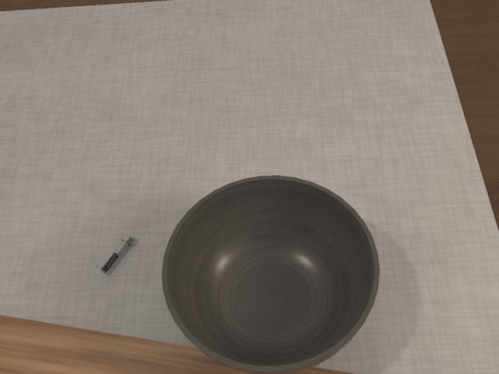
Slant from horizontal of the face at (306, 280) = 7°
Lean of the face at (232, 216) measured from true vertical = 28°
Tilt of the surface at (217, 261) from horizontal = 46°
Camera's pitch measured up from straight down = 35°
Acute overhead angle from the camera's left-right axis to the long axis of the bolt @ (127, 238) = 60°
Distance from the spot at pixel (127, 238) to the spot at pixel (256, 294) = 10.4 centimeters
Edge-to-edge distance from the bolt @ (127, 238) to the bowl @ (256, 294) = 6.0 centimeters
